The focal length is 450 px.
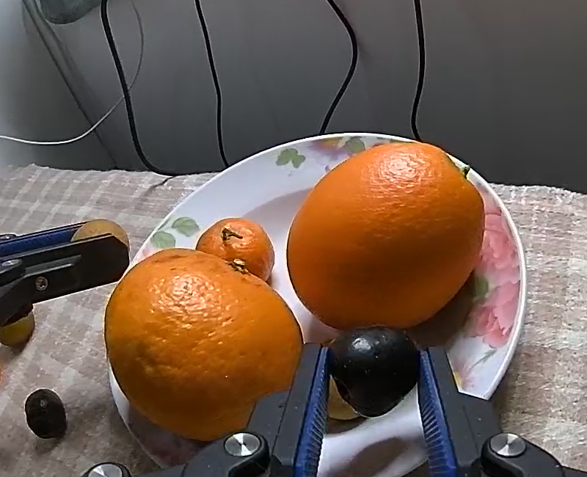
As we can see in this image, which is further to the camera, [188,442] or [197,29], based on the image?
[197,29]

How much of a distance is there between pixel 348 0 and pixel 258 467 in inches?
12.99

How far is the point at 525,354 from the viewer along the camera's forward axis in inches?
6.08

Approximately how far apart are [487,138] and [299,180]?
0.651 feet

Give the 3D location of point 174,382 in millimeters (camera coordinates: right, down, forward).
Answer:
(-35, 41, 122)

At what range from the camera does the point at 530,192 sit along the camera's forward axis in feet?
0.683

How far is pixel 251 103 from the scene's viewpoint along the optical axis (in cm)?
43.5

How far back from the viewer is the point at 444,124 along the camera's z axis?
1.165 feet

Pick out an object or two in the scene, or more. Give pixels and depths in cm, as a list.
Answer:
- mandarin [237, 246]: 19.7 cm
- dark fruit [374, 370]: 10.9 cm

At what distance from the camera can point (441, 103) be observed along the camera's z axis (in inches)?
13.43

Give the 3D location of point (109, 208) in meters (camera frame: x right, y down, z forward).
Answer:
(-0.141, -0.023, 0.324)

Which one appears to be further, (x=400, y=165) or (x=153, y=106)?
(x=153, y=106)

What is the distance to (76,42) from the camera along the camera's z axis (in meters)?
0.478

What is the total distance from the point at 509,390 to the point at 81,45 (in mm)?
560

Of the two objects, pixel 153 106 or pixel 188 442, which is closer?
pixel 188 442

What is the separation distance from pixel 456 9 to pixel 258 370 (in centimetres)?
27.9

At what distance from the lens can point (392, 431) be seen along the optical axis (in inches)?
5.20

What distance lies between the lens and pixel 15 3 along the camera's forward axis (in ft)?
1.469
